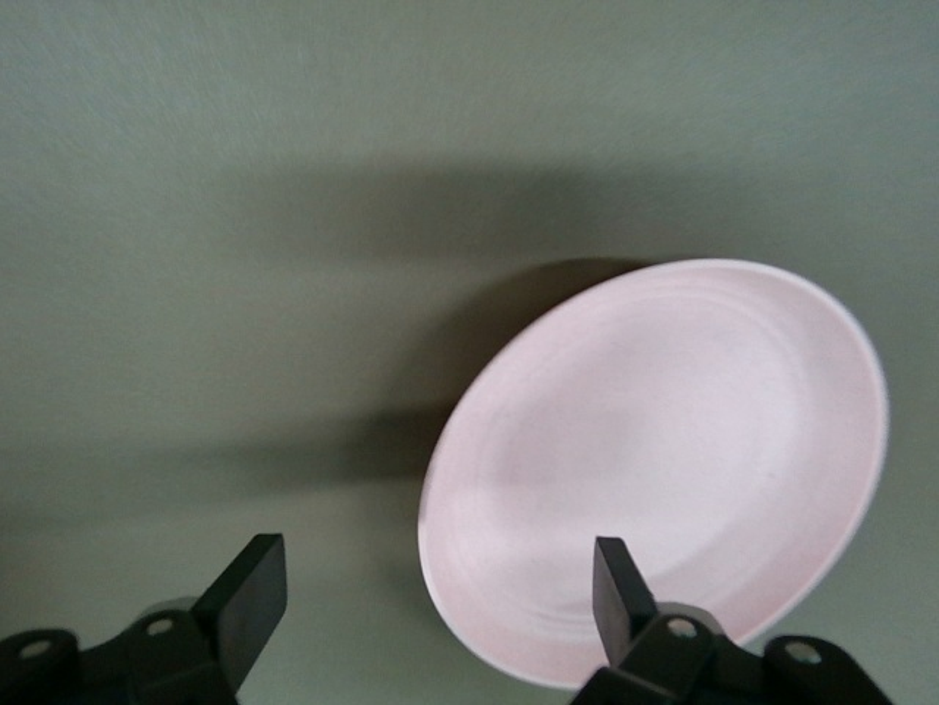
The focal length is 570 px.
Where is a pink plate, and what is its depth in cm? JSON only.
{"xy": [690, 411], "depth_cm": 25.2}
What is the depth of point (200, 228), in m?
0.19
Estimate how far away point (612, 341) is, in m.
0.23
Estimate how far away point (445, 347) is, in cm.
22.3
